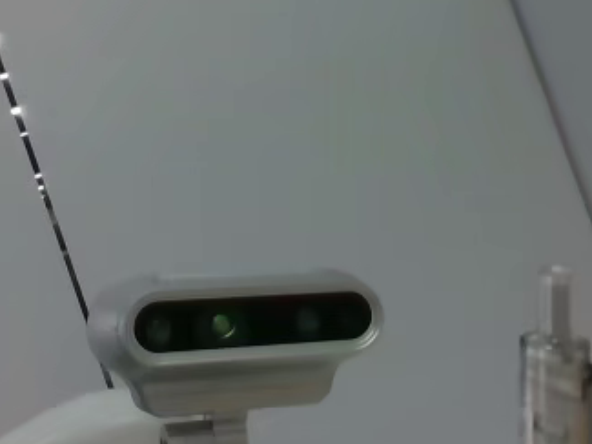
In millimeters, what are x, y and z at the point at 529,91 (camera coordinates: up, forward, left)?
(105, 887, -189)

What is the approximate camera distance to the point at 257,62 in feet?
2.723

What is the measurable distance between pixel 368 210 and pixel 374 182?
0.85 inches

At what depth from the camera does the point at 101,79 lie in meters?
0.799

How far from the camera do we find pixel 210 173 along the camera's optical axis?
2.682 ft

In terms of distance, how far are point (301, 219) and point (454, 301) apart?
138mm

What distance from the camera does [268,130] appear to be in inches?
32.68

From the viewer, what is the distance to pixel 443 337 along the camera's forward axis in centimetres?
86.1

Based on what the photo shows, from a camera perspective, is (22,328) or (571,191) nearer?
(22,328)

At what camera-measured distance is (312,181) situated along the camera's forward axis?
0.838 meters

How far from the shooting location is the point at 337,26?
33.42 inches

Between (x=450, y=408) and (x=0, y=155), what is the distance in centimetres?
38.7

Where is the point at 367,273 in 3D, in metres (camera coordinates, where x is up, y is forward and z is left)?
(-0.040, 0.846, -0.054)

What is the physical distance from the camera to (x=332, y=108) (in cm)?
84.4

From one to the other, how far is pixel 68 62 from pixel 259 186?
16.7cm

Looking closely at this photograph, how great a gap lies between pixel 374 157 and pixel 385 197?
32mm

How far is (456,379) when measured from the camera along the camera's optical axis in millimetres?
863

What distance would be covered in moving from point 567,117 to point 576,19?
0.093 metres

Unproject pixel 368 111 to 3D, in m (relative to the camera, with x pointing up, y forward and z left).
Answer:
(0.086, 0.851, -0.057)
